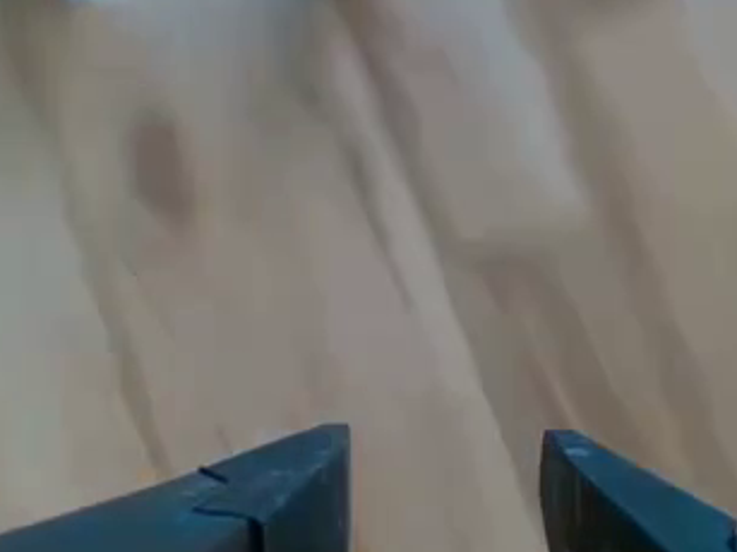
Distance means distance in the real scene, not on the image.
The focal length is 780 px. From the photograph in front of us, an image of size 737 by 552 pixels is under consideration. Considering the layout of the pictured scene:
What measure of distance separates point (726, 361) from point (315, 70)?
0.455ft

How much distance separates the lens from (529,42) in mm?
221

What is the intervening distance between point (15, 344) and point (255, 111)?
98mm

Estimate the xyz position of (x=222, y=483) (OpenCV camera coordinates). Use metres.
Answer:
(-0.015, 0.021, 0.079)

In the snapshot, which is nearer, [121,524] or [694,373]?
[121,524]

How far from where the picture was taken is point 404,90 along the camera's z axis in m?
0.225

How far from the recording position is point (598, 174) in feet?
0.694

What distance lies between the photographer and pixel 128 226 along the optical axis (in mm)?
230

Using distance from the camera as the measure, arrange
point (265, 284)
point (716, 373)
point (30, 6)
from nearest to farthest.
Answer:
1. point (716, 373)
2. point (265, 284)
3. point (30, 6)

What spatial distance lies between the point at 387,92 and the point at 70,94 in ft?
0.319

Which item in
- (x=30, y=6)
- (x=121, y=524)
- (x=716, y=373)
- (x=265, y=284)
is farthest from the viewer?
(x=30, y=6)

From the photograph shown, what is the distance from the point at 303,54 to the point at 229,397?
102 millimetres

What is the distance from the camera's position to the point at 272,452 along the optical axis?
0.312ft

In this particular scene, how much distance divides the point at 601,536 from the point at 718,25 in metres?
0.179

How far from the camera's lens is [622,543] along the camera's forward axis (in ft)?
0.249

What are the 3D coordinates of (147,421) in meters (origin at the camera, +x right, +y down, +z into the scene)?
(-0.062, 0.041, 0.219)

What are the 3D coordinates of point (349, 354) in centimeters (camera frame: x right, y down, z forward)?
(-0.5, 2.2, 21.3)

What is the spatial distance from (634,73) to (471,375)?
94 mm

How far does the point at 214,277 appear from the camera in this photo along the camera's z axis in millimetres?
223

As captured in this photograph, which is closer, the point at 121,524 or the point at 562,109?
the point at 121,524

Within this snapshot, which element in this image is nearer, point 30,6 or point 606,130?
point 606,130

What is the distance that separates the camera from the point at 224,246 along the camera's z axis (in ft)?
0.737

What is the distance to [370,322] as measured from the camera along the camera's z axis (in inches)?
8.43
